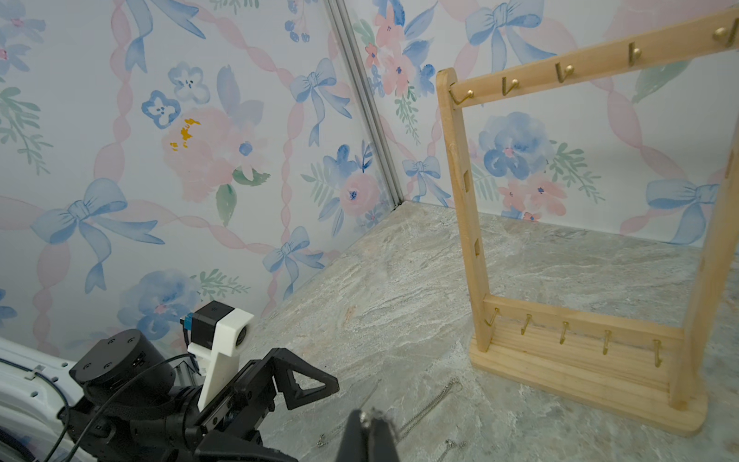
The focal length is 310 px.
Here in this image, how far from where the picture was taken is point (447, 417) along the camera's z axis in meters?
0.41

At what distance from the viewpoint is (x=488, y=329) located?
0.46 metres

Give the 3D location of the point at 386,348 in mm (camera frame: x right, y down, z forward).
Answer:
(30, 195, 542)

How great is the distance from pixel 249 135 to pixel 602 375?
76.1cm

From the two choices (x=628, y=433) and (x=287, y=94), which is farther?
(x=287, y=94)

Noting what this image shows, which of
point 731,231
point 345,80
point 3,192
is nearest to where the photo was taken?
point 731,231

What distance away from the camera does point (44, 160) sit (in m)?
0.53

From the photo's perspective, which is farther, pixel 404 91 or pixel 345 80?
pixel 345 80

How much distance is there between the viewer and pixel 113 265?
608 mm

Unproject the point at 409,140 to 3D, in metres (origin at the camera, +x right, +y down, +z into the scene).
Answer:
(0.109, -0.232, 0.872)

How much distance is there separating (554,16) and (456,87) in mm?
337

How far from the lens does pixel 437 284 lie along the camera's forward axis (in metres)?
0.63

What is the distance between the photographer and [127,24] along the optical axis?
1.856ft

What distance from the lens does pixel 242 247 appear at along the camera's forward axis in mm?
760

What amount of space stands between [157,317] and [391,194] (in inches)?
27.38

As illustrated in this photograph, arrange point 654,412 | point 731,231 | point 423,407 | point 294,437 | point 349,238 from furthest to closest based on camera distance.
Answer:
1. point 349,238
2. point 294,437
3. point 423,407
4. point 654,412
5. point 731,231

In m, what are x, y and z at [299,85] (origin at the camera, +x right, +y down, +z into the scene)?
(-0.171, -0.329, 0.783)

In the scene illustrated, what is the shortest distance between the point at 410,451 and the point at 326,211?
0.62 meters

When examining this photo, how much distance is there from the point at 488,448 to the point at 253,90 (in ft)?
2.50

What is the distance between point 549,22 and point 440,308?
0.47 metres

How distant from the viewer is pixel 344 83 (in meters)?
0.86

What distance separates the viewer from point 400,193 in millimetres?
1014

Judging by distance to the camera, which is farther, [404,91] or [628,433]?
[404,91]
